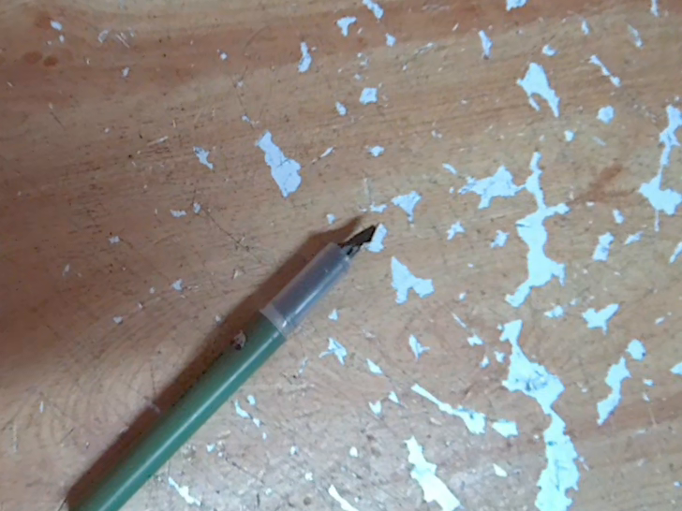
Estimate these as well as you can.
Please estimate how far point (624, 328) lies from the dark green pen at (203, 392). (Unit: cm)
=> 15.2 cm.
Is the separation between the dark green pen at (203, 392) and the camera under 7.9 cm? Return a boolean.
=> False
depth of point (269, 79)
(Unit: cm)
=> 19.7 cm.
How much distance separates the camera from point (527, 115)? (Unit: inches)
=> 9.2 in.
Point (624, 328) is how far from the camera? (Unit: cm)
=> 25.0 cm.
